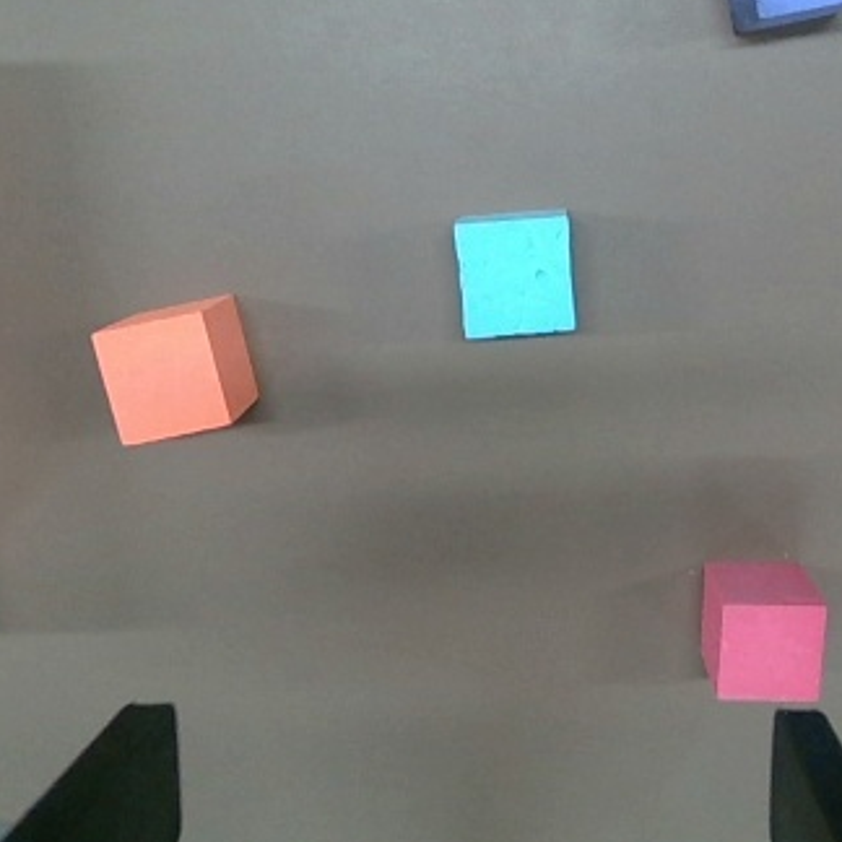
<question>Tap the bottom block at pixel x=762, y=606 on its side farthest from the blue block at pixel x=515, y=255. Does it scoot right or left as the camera sees it?</question>
<answer>left</answer>
<question>To have a horizontal scan of the image reach the blue block at pixel x=515, y=255 before the bottom block at pixel x=762, y=606, should it begin at the left or right edge?</question>
<answer>left</answer>
